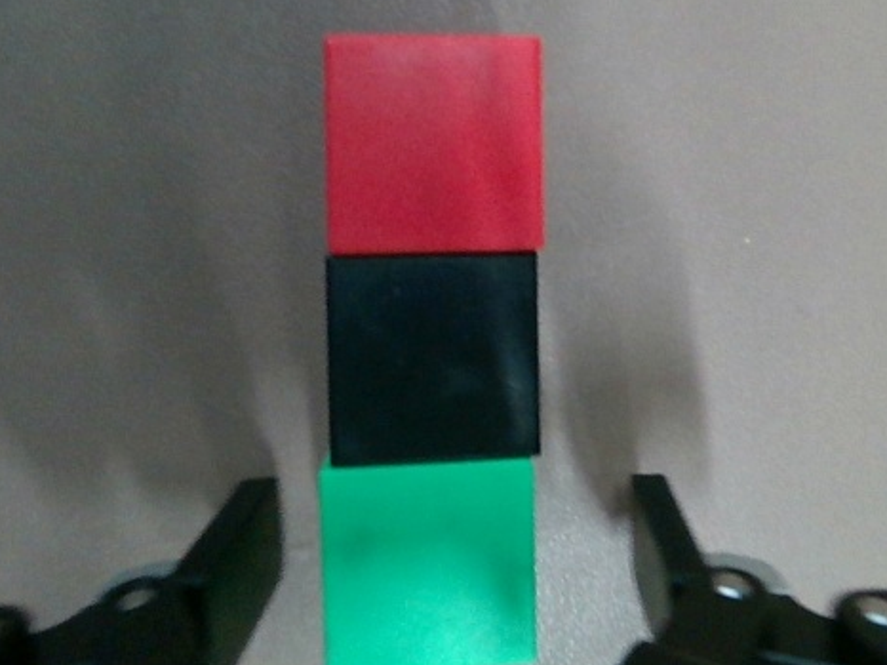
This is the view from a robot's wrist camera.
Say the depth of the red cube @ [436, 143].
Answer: 4.6in
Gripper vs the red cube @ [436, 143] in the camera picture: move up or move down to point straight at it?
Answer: up
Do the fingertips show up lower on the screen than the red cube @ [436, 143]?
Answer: yes
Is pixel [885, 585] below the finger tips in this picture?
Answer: yes
